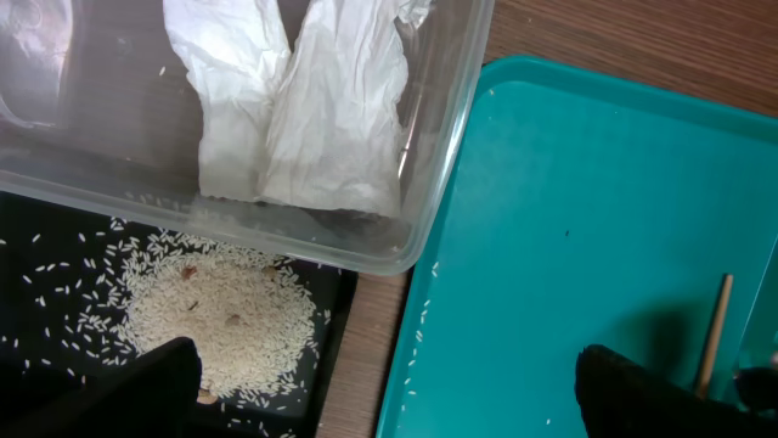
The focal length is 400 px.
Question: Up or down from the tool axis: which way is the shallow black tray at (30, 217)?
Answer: down

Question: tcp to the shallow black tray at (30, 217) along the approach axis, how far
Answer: 179 millimeters

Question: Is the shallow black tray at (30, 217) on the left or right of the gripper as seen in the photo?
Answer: left

